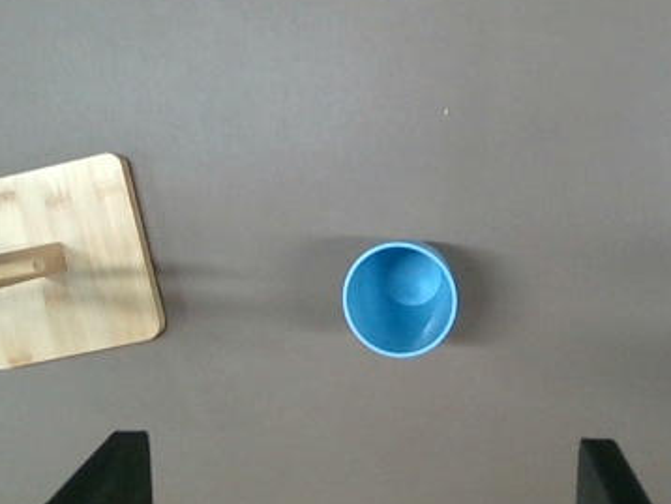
<question>distance the spot at pixel (469, 415) and the spot at pixel (409, 317)
(in cm) Round it. Number only.</question>
<answer>10</answer>
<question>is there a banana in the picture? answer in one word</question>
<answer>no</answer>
<question>Can you tell how far the spot at pixel (469, 415) is from the camera? (in cm) Round it. Number only.</question>
<answer>60</answer>
<question>Compute the norm of the vector from the spot at pixel (435, 147) to the cup at pixel (402, 302). (in cm) Round it. Number only.</question>
<answer>13</answer>
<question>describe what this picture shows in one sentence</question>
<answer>a blue cup sits on a plain grey-brown surface, with part of a light wooden board with a wooden peg on the left and two dark gripper fingers at the bottom.</answer>
<question>What's the depth of the cup at pixel (402, 302) in this frame? (in cm) Round it. Number only.</question>
<answer>59</answer>
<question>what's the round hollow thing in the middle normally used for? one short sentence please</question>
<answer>it's normally used for holding drinks.</answer>
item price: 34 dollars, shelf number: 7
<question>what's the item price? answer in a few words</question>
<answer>34 dollars</answer>
